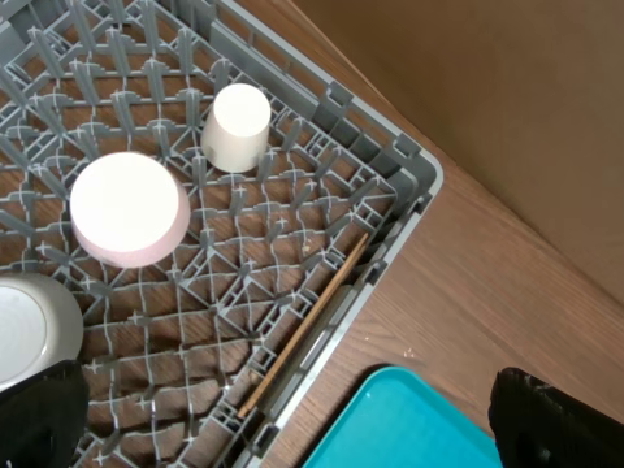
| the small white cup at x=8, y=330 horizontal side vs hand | Left |
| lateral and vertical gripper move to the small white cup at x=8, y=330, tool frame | 237 mm to the left / 155 mm down |
